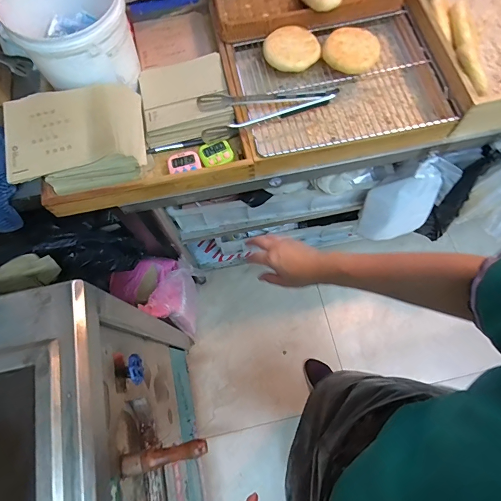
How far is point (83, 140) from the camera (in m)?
0.639
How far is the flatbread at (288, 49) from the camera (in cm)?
73.5
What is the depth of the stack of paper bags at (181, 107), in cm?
75.2
